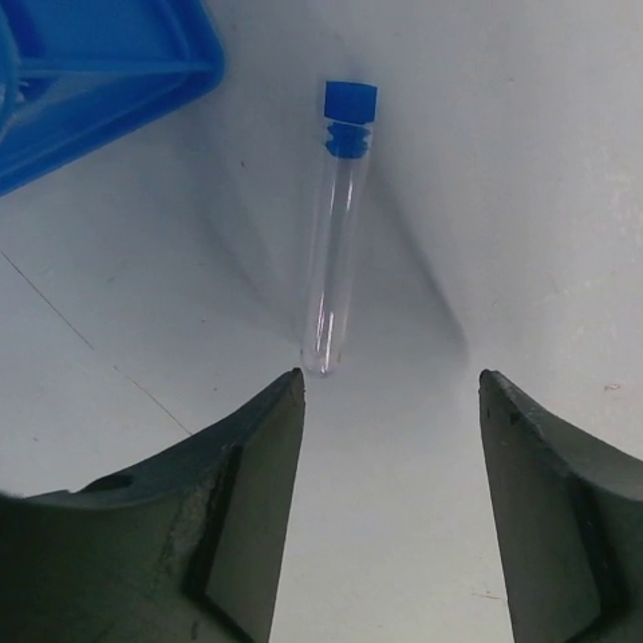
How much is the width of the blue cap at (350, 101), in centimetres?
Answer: roughly 1.2 centimetres
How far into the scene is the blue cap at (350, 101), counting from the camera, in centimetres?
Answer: About 12.8 centimetres.
